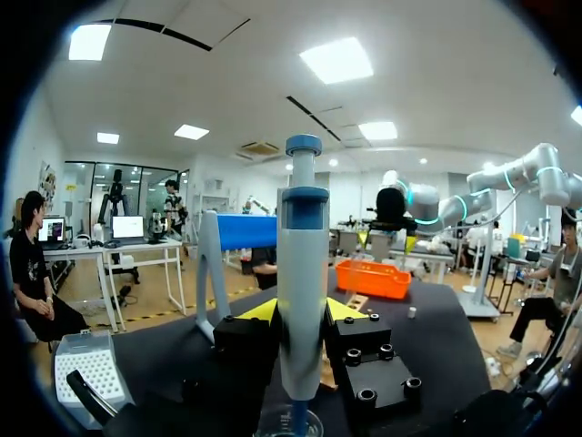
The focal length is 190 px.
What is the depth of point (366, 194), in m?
5.31
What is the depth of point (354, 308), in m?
0.38
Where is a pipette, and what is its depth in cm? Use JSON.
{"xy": [302, 301], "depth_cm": 8.0}
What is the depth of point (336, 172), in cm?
577.5
